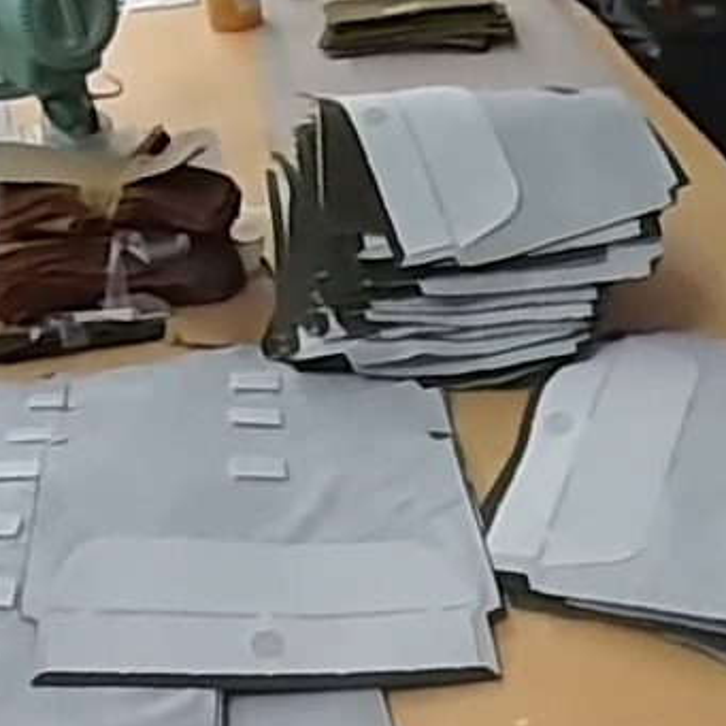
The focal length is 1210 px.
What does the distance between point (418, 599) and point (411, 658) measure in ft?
0.12

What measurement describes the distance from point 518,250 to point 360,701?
1.071 feet

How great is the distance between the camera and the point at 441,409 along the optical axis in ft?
2.61

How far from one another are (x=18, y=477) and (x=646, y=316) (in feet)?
1.43

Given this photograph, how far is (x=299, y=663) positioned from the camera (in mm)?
614

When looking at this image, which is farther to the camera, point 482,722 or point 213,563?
point 213,563

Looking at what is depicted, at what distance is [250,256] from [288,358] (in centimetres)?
16.5

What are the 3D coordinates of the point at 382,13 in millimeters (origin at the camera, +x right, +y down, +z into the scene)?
(21, -378, 1336)

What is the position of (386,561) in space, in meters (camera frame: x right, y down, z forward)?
(0.013, 0.110, 0.670)

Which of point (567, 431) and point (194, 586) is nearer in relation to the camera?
point (194, 586)

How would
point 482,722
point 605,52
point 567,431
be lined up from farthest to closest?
point 605,52
point 567,431
point 482,722

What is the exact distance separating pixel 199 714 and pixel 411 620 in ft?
0.41

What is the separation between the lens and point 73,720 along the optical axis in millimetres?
564

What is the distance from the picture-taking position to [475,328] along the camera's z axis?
807 millimetres

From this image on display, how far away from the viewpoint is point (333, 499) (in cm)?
71.2

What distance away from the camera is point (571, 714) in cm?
59.4

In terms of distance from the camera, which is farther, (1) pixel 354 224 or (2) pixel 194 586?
(1) pixel 354 224

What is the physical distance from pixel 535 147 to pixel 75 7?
36.3 cm

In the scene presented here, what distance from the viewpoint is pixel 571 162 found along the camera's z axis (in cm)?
81.6

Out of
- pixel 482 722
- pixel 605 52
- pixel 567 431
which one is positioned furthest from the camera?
pixel 605 52

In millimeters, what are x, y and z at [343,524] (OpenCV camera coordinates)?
(-11, 93, 693)

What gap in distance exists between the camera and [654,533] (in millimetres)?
663

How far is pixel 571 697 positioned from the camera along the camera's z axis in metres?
0.60
